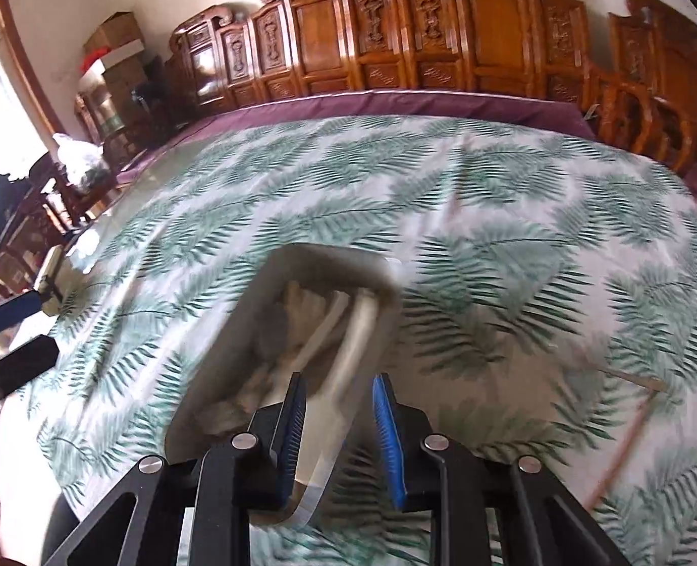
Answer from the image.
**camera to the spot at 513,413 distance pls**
0.19 m, roughly.

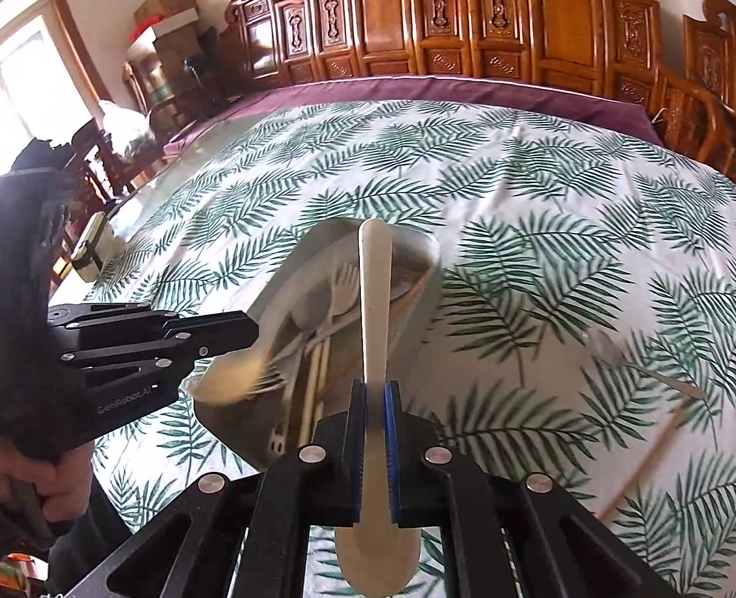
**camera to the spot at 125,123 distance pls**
1.24 m, roughly.

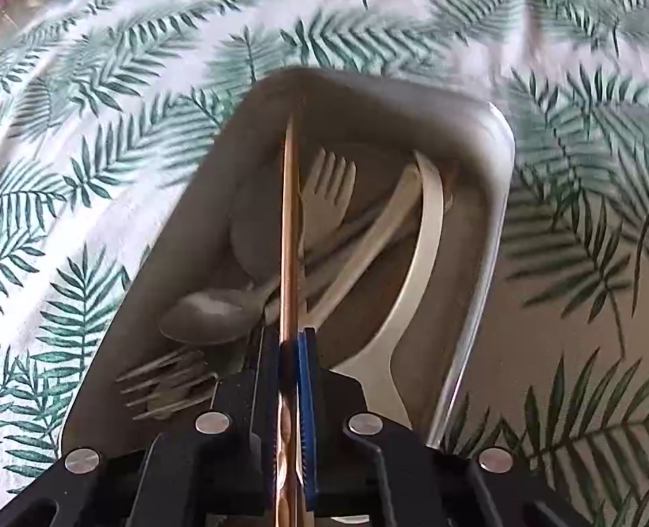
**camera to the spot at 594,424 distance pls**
0.15 m, roughly.

